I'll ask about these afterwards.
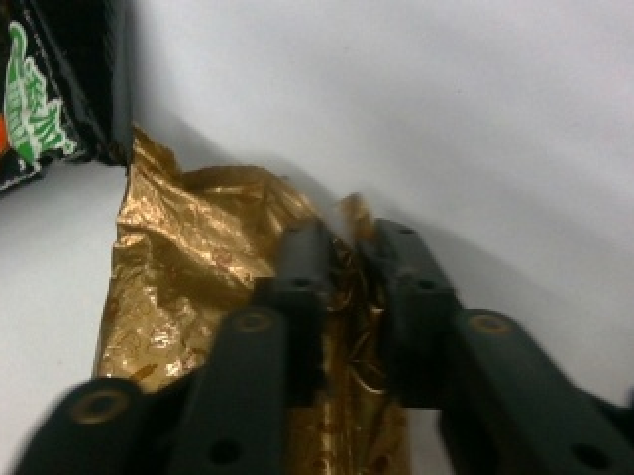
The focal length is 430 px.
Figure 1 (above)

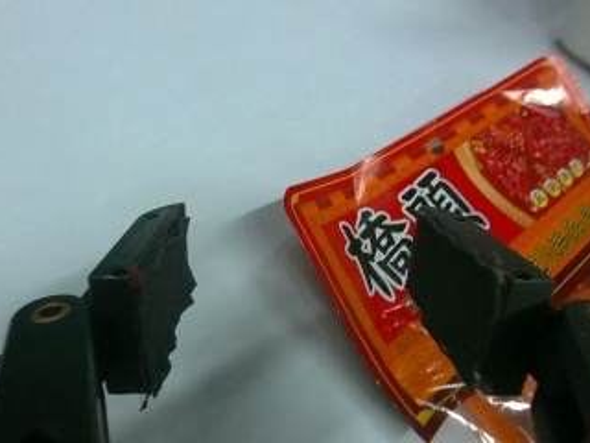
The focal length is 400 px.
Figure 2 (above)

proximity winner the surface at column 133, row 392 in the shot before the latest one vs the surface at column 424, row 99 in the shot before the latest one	surface at column 133, row 392 in the shot before the latest one
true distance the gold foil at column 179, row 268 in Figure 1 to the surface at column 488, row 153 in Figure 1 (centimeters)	8.6
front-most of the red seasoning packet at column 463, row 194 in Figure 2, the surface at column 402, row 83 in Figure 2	red seasoning packet at column 463, row 194 in Figure 2
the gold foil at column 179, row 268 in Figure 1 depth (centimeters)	8.7
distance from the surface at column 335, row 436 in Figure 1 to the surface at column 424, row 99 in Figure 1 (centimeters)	9.0
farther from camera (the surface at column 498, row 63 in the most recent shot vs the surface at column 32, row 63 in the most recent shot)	surface at column 498, row 63 in the most recent shot
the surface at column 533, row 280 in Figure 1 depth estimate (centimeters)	11.3
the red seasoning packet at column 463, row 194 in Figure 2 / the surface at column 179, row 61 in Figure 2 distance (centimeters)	14.9
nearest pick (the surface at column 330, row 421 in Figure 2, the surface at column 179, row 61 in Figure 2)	surface at column 330, row 421 in Figure 2
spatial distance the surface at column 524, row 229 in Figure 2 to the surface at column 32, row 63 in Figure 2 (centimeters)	22.9
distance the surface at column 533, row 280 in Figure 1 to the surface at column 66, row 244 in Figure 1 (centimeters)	13.4
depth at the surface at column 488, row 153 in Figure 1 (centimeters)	11.8
